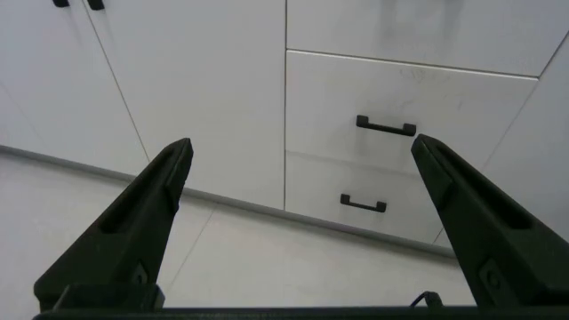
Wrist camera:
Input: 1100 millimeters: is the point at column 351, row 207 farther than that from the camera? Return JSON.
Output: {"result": false}
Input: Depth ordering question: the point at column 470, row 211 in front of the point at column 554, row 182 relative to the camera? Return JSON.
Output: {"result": true}
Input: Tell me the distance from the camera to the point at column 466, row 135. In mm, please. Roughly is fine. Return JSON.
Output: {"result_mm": 497}
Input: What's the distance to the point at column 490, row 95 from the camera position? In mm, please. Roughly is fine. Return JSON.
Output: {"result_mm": 446}
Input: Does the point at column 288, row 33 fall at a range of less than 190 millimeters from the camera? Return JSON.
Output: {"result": false}
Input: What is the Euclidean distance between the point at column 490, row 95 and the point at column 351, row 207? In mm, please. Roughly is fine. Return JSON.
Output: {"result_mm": 349}
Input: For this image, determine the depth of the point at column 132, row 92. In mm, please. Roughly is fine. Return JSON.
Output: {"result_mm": 622}
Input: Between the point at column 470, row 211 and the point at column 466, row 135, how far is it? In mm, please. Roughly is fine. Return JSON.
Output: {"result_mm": 489}
